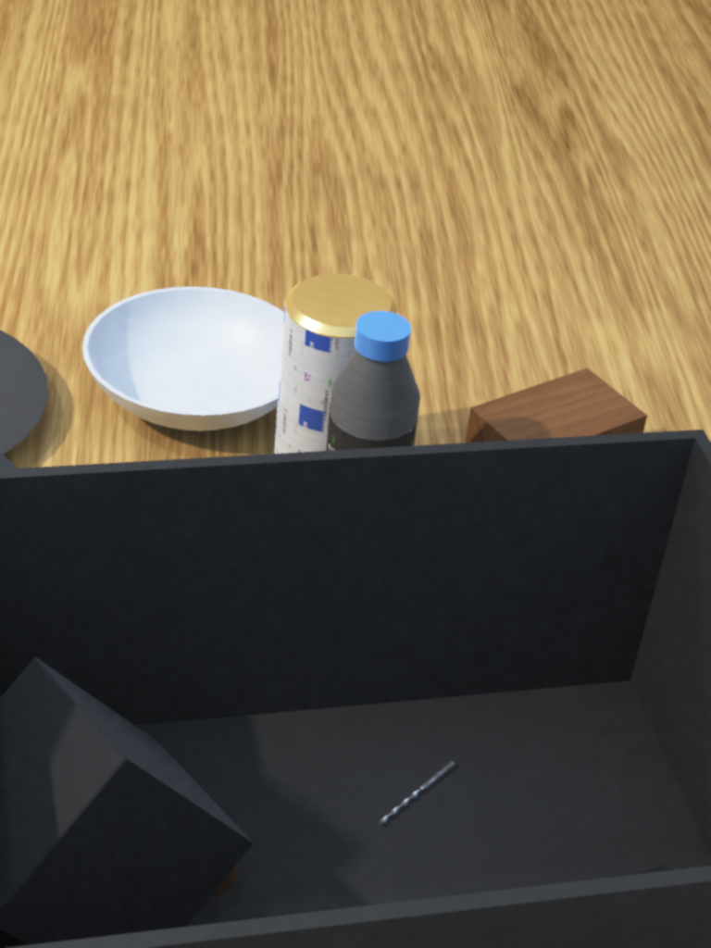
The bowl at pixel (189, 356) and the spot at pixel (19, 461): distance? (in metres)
0.152 m
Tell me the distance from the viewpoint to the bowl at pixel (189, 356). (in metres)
1.106 m
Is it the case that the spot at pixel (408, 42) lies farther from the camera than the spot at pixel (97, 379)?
yes
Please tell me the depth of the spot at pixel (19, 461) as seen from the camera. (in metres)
1.010 m
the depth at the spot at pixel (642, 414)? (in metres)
1.002 m
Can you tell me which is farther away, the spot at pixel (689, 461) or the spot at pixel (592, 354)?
the spot at pixel (592, 354)
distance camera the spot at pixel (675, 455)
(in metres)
0.802 m
